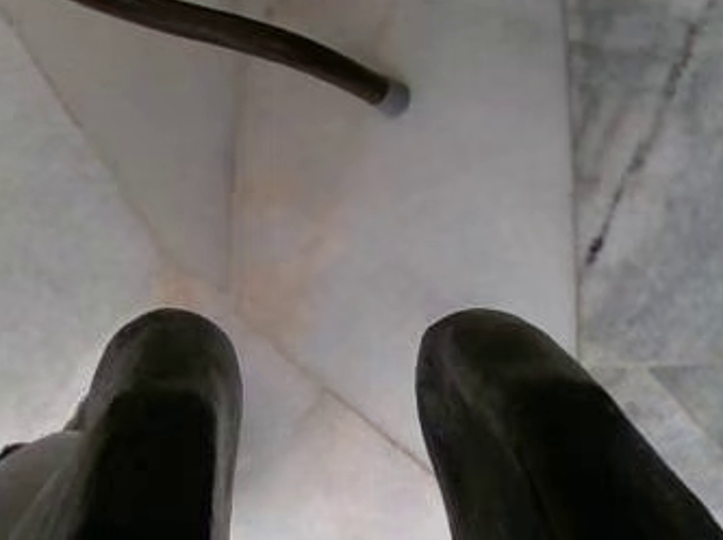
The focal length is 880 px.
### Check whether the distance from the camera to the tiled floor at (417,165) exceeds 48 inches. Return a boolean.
False

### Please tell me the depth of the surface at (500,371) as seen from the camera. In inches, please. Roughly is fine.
3

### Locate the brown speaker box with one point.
Not in the image

